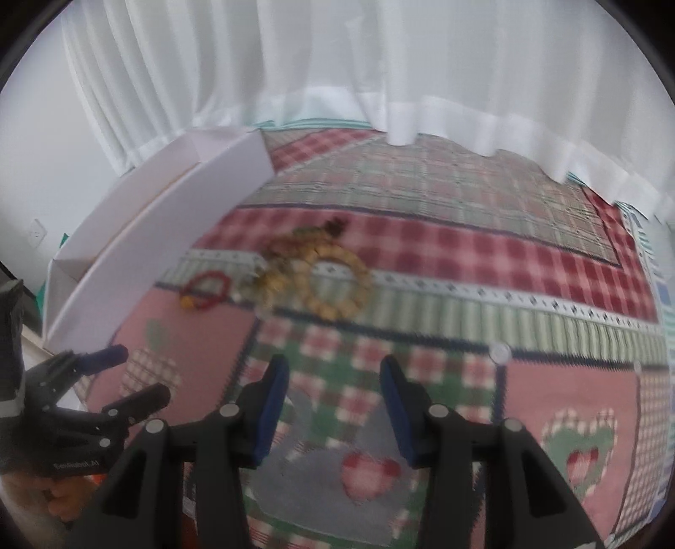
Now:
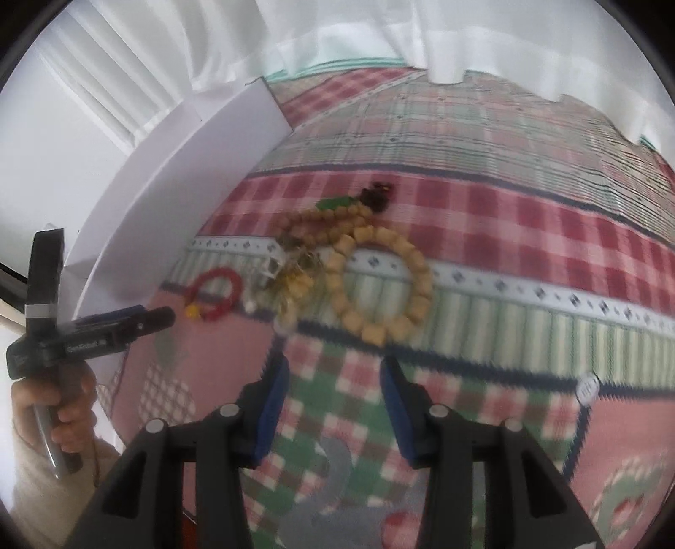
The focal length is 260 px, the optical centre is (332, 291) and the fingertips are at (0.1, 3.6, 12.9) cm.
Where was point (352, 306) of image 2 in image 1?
[314, 296]
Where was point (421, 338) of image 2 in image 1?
[363, 316]
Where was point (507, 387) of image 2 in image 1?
[428, 348]
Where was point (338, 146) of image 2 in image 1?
[310, 191]
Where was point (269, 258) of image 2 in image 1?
[254, 265]
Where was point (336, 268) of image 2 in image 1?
[303, 272]
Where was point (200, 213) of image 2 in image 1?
[195, 231]
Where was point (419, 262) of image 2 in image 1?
[362, 268]
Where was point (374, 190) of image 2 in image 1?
[335, 223]
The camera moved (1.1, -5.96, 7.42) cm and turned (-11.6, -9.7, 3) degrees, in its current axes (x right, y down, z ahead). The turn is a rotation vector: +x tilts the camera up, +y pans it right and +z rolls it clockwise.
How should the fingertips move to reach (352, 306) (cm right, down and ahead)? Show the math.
Same point in image 1: (314, 296)
Lens distortion: small
Corrected for the turn = (314, 296) rotated by (11.6, 9.7, -3) degrees = (357, 242)
Parallax in y = 242 − 306 = -64 px
Pixels from centre = 242 − 291 = -49 px
Depth = (focal length × move down − pixels from centre × move ahead) / parallax = (260 × (-5.96) − (-49) × 7.42) / (-64) = (-1549.6 − (-363.58)) / (-64) = -1186.02 / (-64) = 18.5 cm
Right of the camera = (x − centre x) × depth / focal length = (352 − 332) × 18.5 / 260 = 1.4 cm
Down from the camera = (y − centre y) × depth / focal length = (306 − 291) × 18.5 / 260 = 1.1 cm
Offset = (right, down, depth) − fingertips = (1.4, 1.1, 18.5) − (0.1, 3.6, 12.9) = (1.3, -2.5, 5.6) cm
Between the fingers? no
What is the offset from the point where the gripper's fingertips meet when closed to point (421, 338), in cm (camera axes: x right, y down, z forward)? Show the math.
Same point in image 1: (363, 316)
Lens distortion: small
Corrected for the turn = (363, 316) rotated by (11.6, 9.7, -3) degrees = (409, 260)
Parallax in y = 260 − 338 = -78 px
Pixels from centre = 260 − 291 = -31 px
Depth = (focal length × move down − pixels from centre × move ahead) / parallax = (260 × (-5.96) − (-31) × 7.42) / (-78) = (-1549.6 − (-230.02)) / (-78) = -1319.58 / (-78) = 16.9 cm
Right of the camera ≈ 6.1 cm
Down from the camera ≈ 3.2 cm
Offset = (right, down, depth) − fingertips = (6.1, 3.2, 16.9) − (0.1, 3.6, 12.9) = (6.0, -0.4, 4.0) cm
Between the fingers? no
